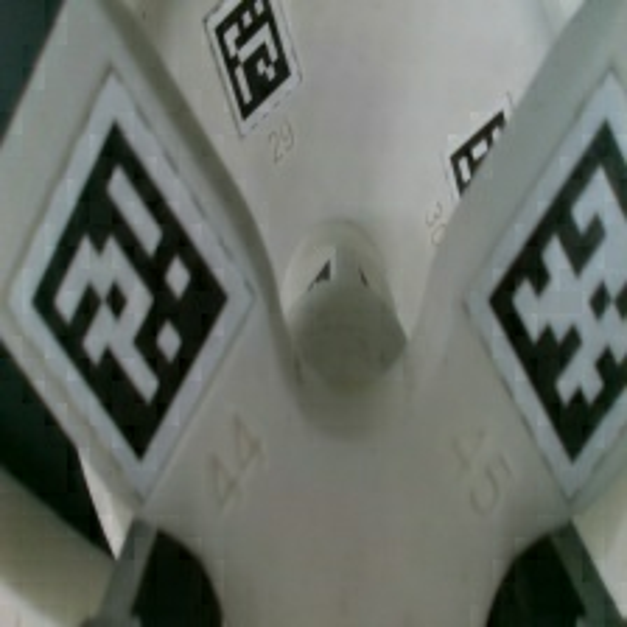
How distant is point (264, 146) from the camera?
159 mm

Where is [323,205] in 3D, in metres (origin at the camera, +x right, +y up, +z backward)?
(0.002, 0.021, -0.162)

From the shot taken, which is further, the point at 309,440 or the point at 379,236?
the point at 379,236

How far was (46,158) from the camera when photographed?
5.4 cm

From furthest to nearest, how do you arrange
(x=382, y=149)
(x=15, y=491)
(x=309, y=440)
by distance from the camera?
1. (x=15, y=491)
2. (x=382, y=149)
3. (x=309, y=440)

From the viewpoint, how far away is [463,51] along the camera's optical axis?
0.153 metres

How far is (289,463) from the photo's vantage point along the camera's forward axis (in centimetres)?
6.4

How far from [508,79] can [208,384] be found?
0.133 meters

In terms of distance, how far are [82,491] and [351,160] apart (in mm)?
138

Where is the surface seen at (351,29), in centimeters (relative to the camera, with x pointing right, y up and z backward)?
(1.1, 5.4, -15.3)

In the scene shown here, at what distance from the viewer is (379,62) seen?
15.4cm

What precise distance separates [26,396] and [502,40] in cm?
20.0

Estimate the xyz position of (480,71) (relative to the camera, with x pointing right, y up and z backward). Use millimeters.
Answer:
(56, 46, -154)

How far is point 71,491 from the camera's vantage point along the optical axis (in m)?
0.190

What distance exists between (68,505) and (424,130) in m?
0.171

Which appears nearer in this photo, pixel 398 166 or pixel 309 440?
pixel 309 440

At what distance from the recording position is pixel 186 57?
154mm

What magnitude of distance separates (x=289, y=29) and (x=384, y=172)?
0.143 ft

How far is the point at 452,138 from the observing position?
15.8cm

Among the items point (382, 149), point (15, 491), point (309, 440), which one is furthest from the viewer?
point (15, 491)

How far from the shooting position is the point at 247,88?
15.6 centimetres

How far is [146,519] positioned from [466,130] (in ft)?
0.432
